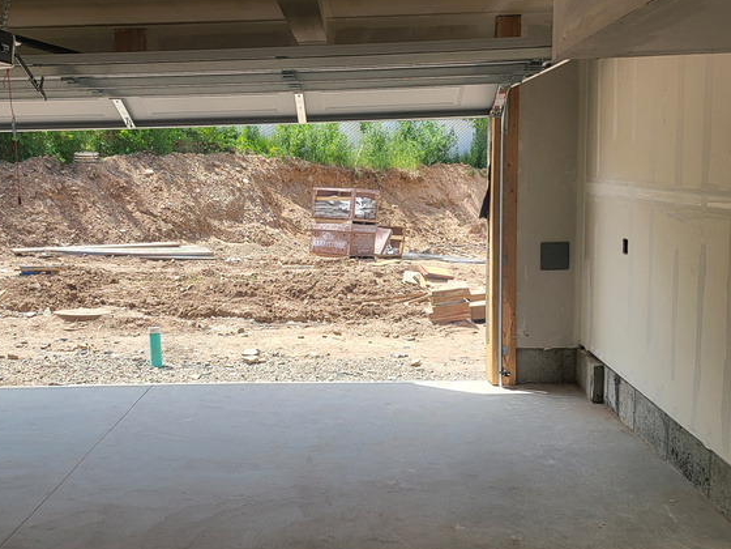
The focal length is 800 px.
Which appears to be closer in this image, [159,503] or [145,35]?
[159,503]

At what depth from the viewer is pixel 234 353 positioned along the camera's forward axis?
9.25 metres

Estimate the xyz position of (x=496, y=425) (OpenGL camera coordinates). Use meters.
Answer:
(0.88, -1.02, -5.53)

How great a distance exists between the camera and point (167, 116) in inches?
251

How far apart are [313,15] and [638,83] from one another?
2077 mm

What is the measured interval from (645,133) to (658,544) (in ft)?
8.15

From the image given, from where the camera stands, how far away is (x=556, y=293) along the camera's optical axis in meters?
6.61

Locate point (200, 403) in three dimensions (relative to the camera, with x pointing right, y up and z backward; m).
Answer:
(-1.29, -1.00, -6.14)

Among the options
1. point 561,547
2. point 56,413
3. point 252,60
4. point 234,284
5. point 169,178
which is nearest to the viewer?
point 561,547

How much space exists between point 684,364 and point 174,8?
12.6 feet

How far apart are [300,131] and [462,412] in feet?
56.5

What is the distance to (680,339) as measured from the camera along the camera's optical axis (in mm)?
4556

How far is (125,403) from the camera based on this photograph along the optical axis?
6.17 meters

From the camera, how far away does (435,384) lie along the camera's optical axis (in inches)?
263

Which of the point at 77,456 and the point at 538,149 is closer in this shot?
the point at 77,456

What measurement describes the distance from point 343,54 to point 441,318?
254 inches

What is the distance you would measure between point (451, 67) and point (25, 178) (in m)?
15.6

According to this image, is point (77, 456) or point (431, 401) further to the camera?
point (431, 401)

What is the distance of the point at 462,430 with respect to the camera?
17.8 feet

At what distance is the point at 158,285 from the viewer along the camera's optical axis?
41.9 ft

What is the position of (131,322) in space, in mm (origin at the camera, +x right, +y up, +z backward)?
(-3262, -664, -10905)

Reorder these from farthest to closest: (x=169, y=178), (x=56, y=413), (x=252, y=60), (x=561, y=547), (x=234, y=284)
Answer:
(x=169, y=178) > (x=234, y=284) > (x=56, y=413) > (x=252, y=60) > (x=561, y=547)

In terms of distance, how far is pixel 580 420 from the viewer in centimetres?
569
